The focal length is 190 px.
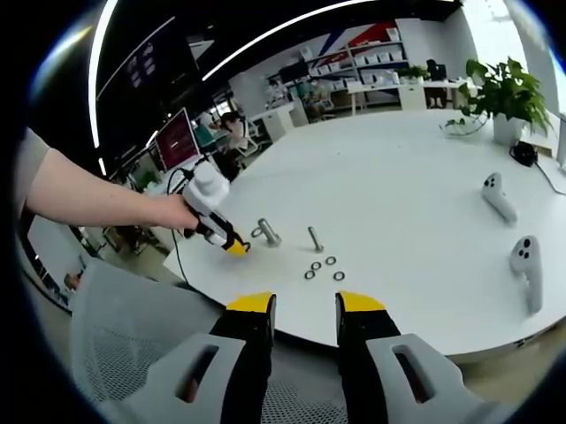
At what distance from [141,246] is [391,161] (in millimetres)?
4224

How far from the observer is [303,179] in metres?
0.595

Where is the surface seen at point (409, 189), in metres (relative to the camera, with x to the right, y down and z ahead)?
(0.260, -0.053, 0.382)

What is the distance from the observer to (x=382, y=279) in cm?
25.6

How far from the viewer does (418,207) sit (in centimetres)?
33.2

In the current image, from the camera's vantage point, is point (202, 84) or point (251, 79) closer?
point (202, 84)

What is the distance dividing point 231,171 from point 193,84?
3542mm

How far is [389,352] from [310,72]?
6166 mm

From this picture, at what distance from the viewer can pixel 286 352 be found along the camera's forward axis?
216mm

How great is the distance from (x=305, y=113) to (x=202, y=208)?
13.659 feet

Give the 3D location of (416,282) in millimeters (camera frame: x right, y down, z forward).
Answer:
(178, 105, 226)

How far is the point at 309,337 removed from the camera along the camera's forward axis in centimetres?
22.6

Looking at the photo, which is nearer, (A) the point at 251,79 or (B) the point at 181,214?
(B) the point at 181,214

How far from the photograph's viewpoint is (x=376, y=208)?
378 millimetres

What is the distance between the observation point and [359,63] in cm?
366.8

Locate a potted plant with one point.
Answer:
(506, 93)

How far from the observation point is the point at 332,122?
1072mm

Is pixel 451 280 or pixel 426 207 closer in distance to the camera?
pixel 451 280
